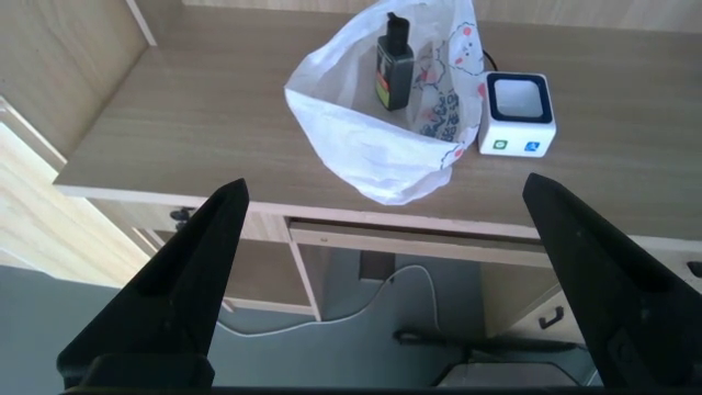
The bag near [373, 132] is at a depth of 42.4 centimeters.
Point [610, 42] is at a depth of 69.1 centimeters.
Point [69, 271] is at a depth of 105.6 centimeters.
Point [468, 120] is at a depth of 47.2 centimeters.
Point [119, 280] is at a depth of 104.8 centimeters.
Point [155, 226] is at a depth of 63.1 centimeters.
